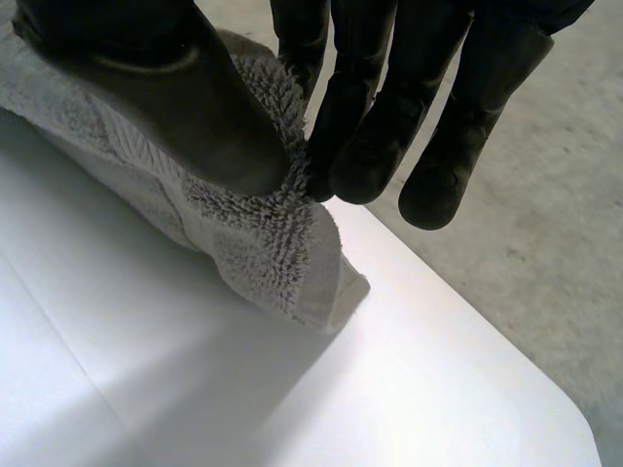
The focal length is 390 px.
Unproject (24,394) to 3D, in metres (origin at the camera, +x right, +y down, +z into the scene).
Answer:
(-0.134, 0.078, 0.180)

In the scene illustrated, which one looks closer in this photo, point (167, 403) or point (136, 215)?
point (167, 403)

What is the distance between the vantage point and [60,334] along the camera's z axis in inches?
8.21

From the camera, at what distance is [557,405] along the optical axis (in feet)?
1.751

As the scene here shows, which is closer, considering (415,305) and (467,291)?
(415,305)

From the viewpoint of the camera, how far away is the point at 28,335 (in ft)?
0.654

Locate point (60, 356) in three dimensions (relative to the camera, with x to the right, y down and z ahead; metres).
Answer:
(-0.130, 0.067, 0.200)

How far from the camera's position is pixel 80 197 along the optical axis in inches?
11.02

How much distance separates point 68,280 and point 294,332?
0.168 m

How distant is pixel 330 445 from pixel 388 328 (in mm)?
177

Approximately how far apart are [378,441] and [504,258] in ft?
1.370

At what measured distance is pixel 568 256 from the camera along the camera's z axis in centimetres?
55.4

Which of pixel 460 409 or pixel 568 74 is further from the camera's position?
pixel 568 74

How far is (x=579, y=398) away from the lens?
0.576m

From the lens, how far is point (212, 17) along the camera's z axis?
781mm

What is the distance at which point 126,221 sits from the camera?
288 mm

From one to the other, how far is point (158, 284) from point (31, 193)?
107 millimetres
